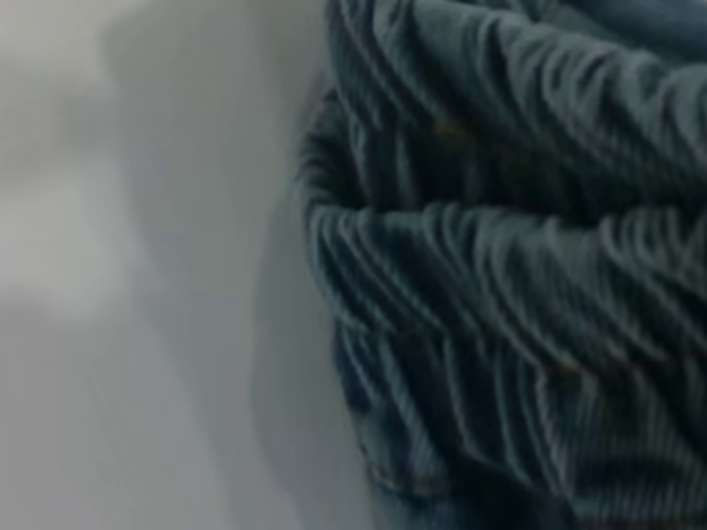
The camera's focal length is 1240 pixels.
how far between the spot at <84, 213> and the spot at <70, 21>
[metres] Format: JSON
Answer: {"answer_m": 0.035}
What depth would a depth sensor at the camera report for the spot at <70, 21>, in metres? Format: JSON
Answer: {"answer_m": 0.234}
Depth to the spot at <84, 213>, please. [metres] Format: JSON
Answer: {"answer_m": 0.232}
Judging from the image, how far is the spot at <314, 408> from the spot at <255, 125>, in metres? Format: JSON
Answer: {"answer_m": 0.057}
Is the spot at <51, 35> less than 0.5 m from the camera? Format: JSON
Answer: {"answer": true}
How much distance separates the camera from the spot at <255, 125>, in metres? Format: JSON
Answer: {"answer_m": 0.248}
